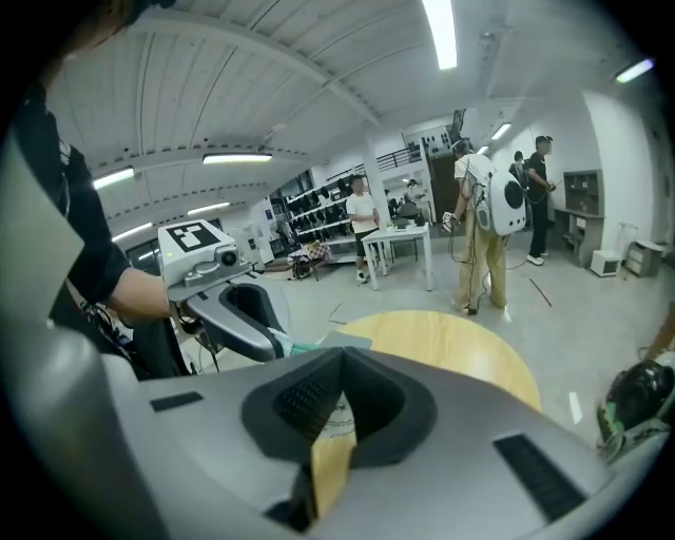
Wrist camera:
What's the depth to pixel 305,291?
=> It's roughly 301 centimetres from the lens.
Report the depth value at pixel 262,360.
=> The depth is 11 centimetres.
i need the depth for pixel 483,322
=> Somewhere near 114 centimetres.
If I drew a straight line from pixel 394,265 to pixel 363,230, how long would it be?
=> The distance is about 95 centimetres.
